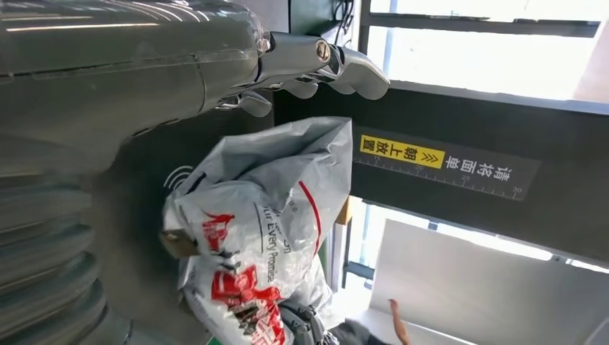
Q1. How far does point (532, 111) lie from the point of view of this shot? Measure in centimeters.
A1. 27.5 cm.

